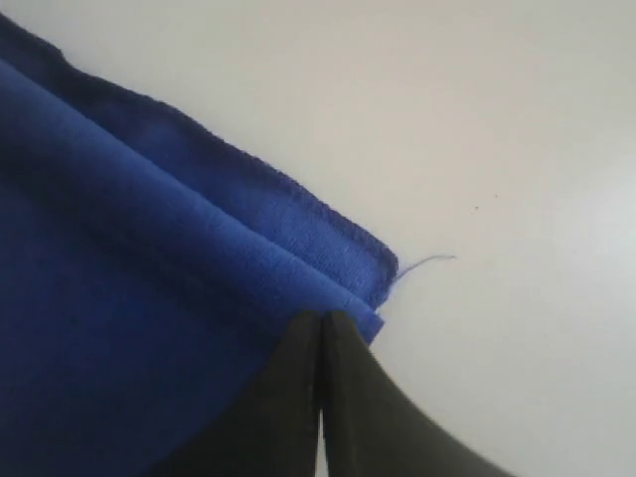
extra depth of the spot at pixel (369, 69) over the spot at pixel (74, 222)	1.3 inches
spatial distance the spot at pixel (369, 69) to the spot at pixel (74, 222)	4.7 inches
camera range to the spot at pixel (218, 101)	7.2 inches
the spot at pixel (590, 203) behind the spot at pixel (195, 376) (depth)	1.4 inches
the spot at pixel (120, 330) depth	5.9 inches
